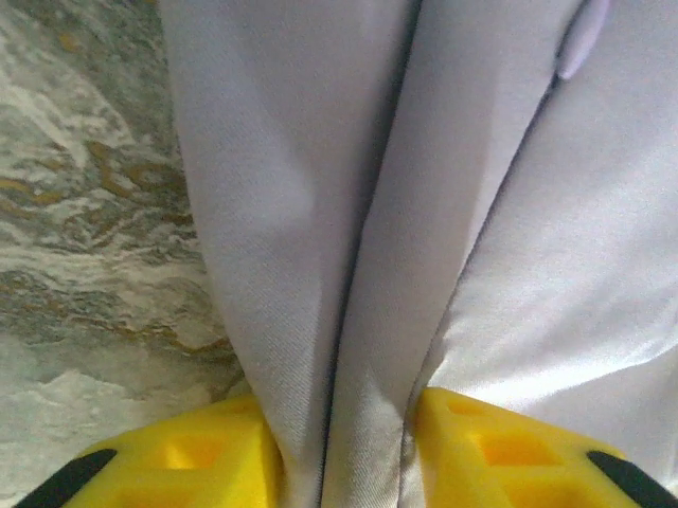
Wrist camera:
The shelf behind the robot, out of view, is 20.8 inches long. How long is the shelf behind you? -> The shelf behind you is 20.8 inches long.
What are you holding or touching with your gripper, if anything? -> Folded grey-lavender fabric
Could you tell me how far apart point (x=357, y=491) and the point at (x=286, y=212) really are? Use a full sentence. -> Taking depth into account, point (x=357, y=491) and the point at (x=286, y=212) are 5.5 centimeters apart.
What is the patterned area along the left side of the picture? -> It is a marbled, stone-like surface in grey-green with white and brownish streaks.
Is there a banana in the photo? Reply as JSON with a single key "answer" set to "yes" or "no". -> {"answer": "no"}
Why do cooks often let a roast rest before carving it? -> Resting helps the meat hold on to its juices, so it stays moist when it is carved.
